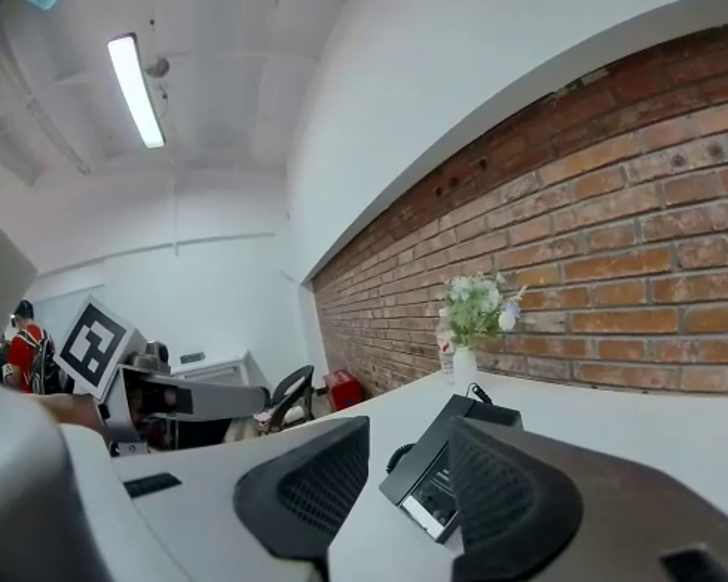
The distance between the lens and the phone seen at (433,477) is twenty-two centimetres.
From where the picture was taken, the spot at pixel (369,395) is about one hundred sixty-two centimetres away.
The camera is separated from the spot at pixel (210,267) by two hundred fifty-seven centimetres.
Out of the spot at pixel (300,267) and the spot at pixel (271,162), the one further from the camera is the spot at pixel (271,162).
